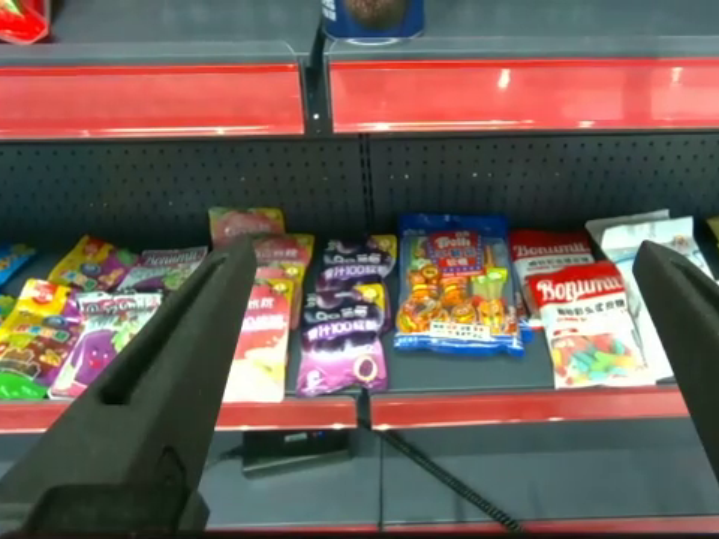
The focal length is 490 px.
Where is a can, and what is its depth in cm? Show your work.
Location: (373, 24)
Opposite edges: (324, 22), (423, 22)
Size in pixels = 423 − 324 = 99 px
True size ≈ 5.9 cm
Distance from the camera = focal length × true size / size in pixels = 490 × 5.9 / 99 = 29.2 cm
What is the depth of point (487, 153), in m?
0.70
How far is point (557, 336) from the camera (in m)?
0.62
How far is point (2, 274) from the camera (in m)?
0.72
